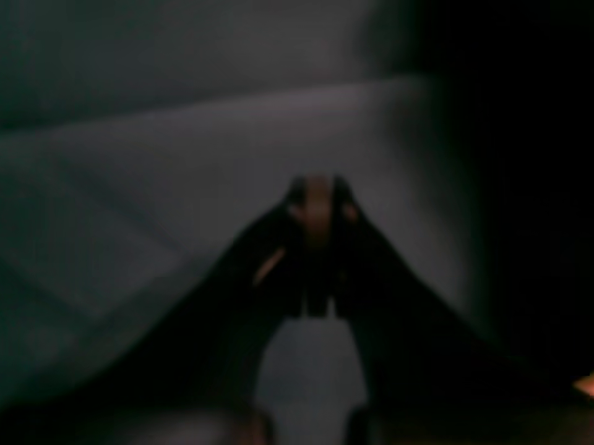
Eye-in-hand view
Prompt: Depth of point (363, 121) from the viewer?
Response: 14 centimeters

Prompt: is the camera less than 30 centimeters away from point (230, 97)
Return a boolean.
Response: true

Prompt: distance from camera to point (59, 88)?
Response: 13 centimeters

Prompt: Along the viewing direction, how far away is point (66, 63)?
Response: 13 centimeters

Prompt: What distance is point (36, 326) from the camera at?
Response: 13 centimeters

